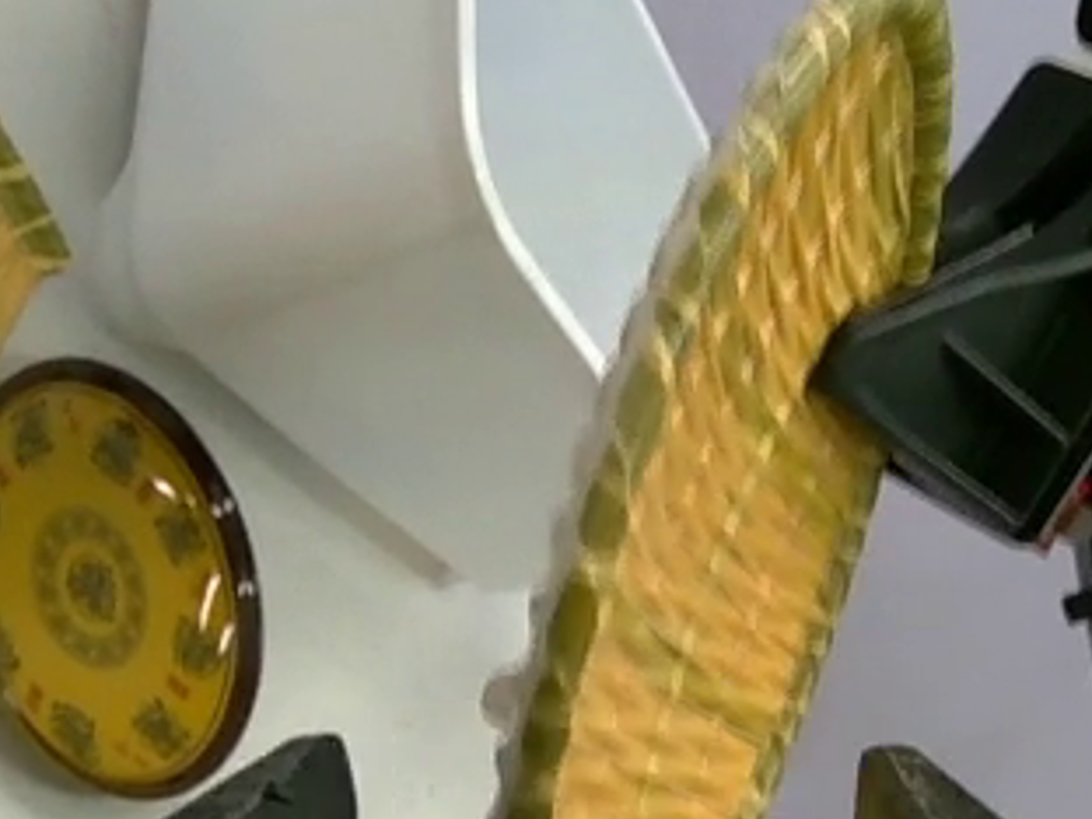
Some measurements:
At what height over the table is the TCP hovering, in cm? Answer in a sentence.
The fingertips are 26.5 cm off the table.
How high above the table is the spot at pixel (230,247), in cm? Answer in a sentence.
Measured up from the table, the spot at pixel (230,247) is at 6.5 cm.
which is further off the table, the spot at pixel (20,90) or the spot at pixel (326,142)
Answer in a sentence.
The one that's higher is the spot at pixel (326,142).
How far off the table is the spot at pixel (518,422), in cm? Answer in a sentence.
Relative to the table, the height of the spot at pixel (518,422) is 12.2 cm.
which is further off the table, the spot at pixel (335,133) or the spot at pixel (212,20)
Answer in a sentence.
Of the spot at pixel (335,133) and the spot at pixel (212,20), the spot at pixel (335,133) is higher.
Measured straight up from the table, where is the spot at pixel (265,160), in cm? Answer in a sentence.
Relative to the table, the height of the spot at pixel (265,160) is 8.5 cm.
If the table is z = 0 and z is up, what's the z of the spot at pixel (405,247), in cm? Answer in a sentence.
Relative to the table, the height of the spot at pixel (405,247) is 13.1 cm.
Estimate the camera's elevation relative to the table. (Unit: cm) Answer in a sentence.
The camera is 31.7 cm above the table.
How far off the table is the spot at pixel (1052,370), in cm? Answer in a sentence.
The spot at pixel (1052,370) is 32.1 cm above the table.
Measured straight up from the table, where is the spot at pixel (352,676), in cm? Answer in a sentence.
Measured up from the table, the spot at pixel (352,676) is at 0.0 cm.
